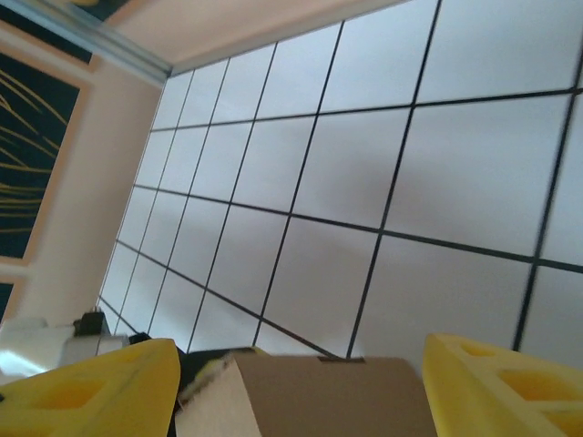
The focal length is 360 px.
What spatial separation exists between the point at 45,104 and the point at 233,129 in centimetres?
37.4

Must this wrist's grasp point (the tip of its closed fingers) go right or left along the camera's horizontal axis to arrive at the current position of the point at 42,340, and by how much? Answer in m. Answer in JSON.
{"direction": "left", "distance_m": 0.101}

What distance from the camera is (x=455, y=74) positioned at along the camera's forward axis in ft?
0.841

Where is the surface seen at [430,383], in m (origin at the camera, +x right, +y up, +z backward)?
(0.034, -0.040, -0.088)

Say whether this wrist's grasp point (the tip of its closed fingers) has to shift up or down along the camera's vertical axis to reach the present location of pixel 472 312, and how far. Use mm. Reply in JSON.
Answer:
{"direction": "down", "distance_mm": 19}

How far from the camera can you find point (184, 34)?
0.545 metres

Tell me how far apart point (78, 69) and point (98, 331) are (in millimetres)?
625

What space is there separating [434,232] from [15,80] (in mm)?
658

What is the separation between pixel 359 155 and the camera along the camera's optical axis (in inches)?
11.79

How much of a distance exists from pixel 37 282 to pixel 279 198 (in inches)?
20.20

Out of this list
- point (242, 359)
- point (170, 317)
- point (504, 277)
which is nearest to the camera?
point (242, 359)

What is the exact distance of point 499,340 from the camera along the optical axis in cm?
20.0

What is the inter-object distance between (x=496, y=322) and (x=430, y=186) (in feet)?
0.317

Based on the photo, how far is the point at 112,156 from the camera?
66.2cm

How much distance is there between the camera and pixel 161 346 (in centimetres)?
8.4

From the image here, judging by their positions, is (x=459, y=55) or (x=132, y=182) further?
(x=132, y=182)

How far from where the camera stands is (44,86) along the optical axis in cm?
58.4

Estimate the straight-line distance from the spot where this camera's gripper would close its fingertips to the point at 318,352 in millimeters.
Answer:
201

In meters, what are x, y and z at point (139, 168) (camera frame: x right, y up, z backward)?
(-0.265, 0.093, -0.626)

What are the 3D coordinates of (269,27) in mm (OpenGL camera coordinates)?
(-27, 242, -445)

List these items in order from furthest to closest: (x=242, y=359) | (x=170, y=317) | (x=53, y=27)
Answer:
1. (x=53, y=27)
2. (x=170, y=317)
3. (x=242, y=359)

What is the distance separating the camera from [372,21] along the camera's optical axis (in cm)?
32.5

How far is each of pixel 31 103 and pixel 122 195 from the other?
0.661 feet

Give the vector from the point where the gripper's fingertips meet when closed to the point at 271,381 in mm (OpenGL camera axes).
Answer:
(-10, -28, -48)

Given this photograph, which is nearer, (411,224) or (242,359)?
(242,359)

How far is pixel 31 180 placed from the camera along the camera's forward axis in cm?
59.1

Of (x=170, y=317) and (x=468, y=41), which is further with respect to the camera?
(x=170, y=317)
